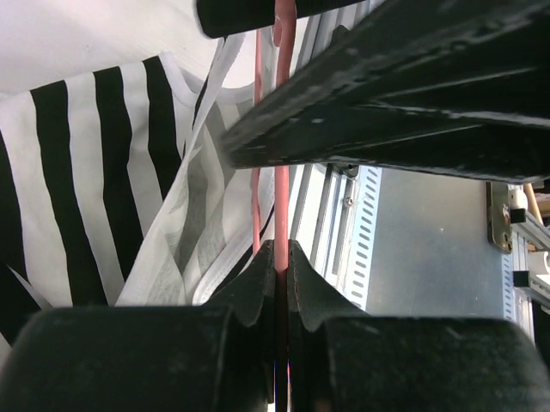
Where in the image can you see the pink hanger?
(282,172)

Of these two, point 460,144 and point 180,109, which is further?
point 180,109

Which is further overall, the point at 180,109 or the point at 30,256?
the point at 180,109

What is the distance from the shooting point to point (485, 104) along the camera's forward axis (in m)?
0.064

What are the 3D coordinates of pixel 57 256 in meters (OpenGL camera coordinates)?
(-0.118, -0.026, -0.176)

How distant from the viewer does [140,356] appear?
0.031 metres

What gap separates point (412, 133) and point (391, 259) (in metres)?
0.357

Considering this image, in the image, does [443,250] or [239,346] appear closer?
[239,346]

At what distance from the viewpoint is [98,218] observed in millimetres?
207

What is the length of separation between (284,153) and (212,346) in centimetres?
5.7

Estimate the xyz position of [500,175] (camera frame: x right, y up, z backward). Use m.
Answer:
(0.056, 0.008, -0.085)

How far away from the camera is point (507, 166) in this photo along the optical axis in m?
0.084

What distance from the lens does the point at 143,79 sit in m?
0.248

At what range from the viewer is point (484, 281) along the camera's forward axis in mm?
541

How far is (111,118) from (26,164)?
64 millimetres

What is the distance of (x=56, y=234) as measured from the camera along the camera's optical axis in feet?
0.583

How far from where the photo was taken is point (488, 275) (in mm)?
553

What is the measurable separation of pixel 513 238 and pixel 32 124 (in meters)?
0.767
